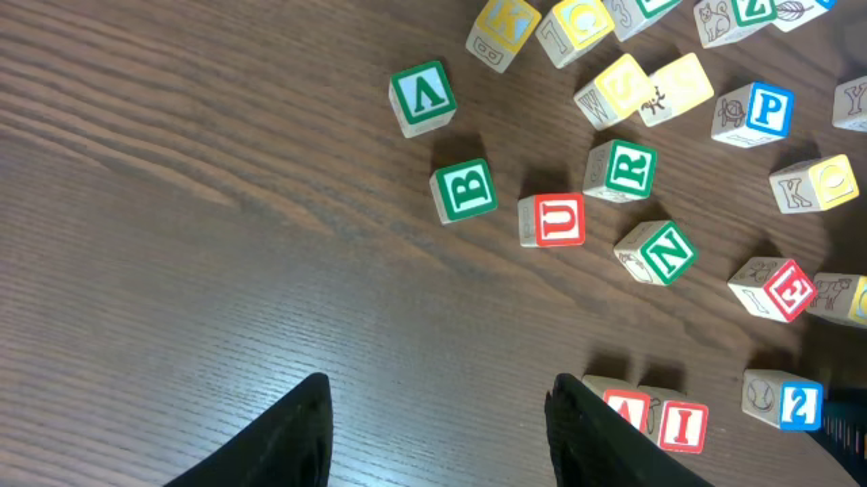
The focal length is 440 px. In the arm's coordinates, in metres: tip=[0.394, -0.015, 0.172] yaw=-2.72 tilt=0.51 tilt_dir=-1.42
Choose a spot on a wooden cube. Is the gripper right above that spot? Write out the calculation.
Wooden cube: pixel (772, 286)
Spot straight below the gripper: (390, 307)
Error right in the picture ≈ 0.235 m
Error up in the picture ≈ 0.016 m
Picture right, in the arm's axes = (cos(yaw), sin(yaw)) = (cos(-2.72), sin(-2.72)) = (-0.912, -0.409)
Picture up, in the arm's axes = (-sin(yaw), cos(yaw)) = (0.409, -0.912)
Move = error right × picture right + error up × picture up = 0.235 × (-0.912, -0.409) + 0.016 × (0.409, -0.912) = (-0.208, -0.111) m
Target = tip + move = (0.394, -0.015) + (-0.208, -0.111) = (0.186, -0.126) m
Length of the move = √((-0.208)² + (-0.111)²) = 0.236 m
Lined up (within 0.02 m)? 0.236 ≥ 0.02, so no
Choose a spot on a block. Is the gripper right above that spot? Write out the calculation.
Block: pixel (753, 110)
Spot straight below the gripper: (390, 307)
Error right in the picture ≈ 0.222 m
Error up in the picture ≈ 0.126 m
Picture right, in the arm's axes = (cos(yaw), sin(yaw)) = (cos(-2.72), sin(-2.72)) = (-0.912, -0.409)
Picture up, in the arm's axes = (-sin(yaw), cos(yaw)) = (0.409, -0.912)
Move = error right × picture right + error up × picture up = 0.222 × (-0.912, -0.409) + 0.126 × (0.409, -0.912) = (-0.151, -0.206) m
Target = tip + move = (0.394, -0.015) + (-0.151, -0.206) = (0.243, -0.221) m
Length of the move = √((-0.151)² + (-0.206)²) = 0.255 m
Lined up (within 0.02 m)? 0.255 ≥ 0.02, so no
